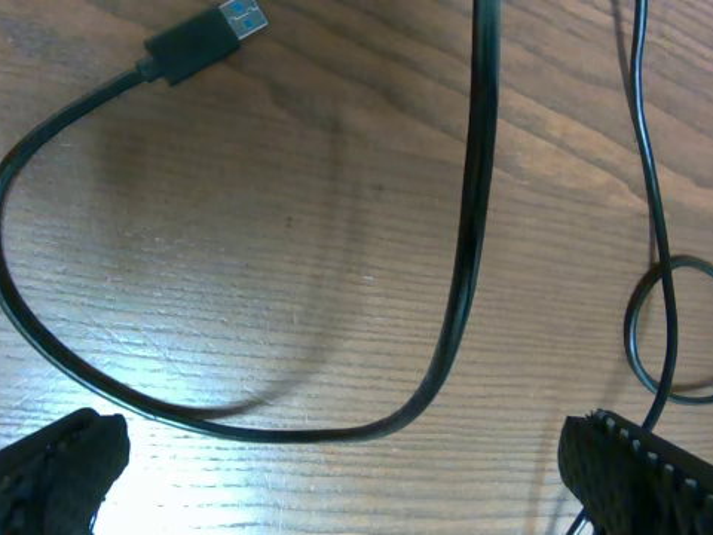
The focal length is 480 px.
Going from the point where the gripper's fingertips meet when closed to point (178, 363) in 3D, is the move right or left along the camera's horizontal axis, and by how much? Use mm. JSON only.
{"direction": "left", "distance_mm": 61}

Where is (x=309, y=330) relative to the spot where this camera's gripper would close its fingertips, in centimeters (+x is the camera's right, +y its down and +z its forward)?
(-1.5, -0.9, 9.2)

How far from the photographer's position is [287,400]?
187mm

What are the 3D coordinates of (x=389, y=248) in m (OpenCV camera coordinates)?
(0.013, -0.008, 0.196)

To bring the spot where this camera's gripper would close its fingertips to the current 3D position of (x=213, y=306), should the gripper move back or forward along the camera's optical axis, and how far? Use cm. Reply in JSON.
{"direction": "forward", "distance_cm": 7.8}

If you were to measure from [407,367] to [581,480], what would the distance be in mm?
110

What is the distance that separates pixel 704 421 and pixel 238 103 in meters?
0.30

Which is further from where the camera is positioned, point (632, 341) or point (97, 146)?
point (632, 341)

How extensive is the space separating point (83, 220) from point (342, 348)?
103 millimetres

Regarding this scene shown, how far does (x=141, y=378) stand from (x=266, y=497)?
0.225 ft

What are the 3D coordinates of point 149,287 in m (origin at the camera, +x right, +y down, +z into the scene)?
(-0.072, 0.007, 0.165)

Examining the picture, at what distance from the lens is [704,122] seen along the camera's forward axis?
0.830ft

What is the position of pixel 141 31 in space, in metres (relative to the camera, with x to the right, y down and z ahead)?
(-0.070, -0.077, 0.155)

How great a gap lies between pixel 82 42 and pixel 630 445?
180 mm

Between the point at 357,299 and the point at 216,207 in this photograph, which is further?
the point at 357,299

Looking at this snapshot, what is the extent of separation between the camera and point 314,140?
0.18 meters

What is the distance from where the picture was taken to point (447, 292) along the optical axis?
20.8 cm

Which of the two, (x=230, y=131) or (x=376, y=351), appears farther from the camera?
(x=376, y=351)

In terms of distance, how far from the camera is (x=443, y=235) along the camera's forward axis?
0.670ft

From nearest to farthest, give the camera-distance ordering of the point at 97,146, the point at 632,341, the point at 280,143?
the point at 97,146
the point at 280,143
the point at 632,341

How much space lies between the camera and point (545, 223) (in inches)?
8.77

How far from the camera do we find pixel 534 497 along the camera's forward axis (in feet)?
0.79

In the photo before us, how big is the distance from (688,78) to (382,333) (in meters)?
0.20

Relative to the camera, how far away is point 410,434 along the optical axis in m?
0.21

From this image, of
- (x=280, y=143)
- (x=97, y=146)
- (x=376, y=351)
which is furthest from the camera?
(x=376, y=351)

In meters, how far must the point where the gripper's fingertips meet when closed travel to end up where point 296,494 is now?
0.12

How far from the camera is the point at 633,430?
0.279 ft
